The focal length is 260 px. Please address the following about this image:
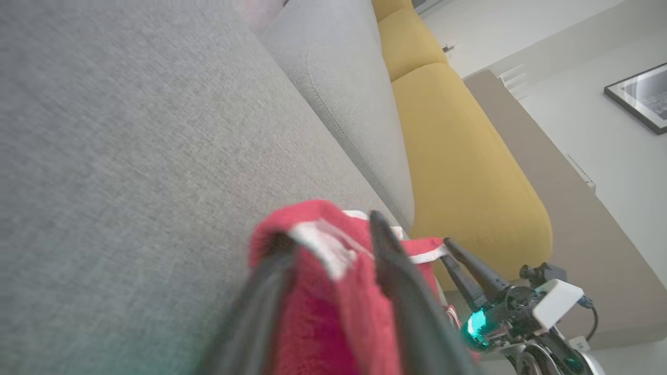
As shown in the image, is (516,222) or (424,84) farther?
(424,84)

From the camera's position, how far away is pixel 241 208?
139mm

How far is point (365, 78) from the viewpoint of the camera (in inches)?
26.08

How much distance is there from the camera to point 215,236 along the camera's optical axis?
0.396ft

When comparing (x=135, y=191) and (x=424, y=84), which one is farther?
(x=424, y=84)

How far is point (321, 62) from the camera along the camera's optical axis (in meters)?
0.472

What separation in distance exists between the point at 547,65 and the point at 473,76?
0.454 metres

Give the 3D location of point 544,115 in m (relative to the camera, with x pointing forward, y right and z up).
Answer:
(1.464, 1.258, 0.498)

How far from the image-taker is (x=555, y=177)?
952mm

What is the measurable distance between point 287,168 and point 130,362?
0.456 feet

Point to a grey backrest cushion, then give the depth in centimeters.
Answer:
(344, 94), 49.9 centimeters

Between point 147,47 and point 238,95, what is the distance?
0.188 feet

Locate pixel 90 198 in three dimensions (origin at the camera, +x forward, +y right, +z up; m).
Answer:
(0.085, -0.084, 0.000)

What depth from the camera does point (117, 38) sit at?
0.364ft

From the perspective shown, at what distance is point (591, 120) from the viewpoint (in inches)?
50.70

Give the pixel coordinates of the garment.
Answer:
[312, 323]

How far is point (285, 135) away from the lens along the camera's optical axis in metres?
0.208

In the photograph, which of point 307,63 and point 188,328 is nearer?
point 188,328

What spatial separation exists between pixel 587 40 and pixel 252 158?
2.187 m
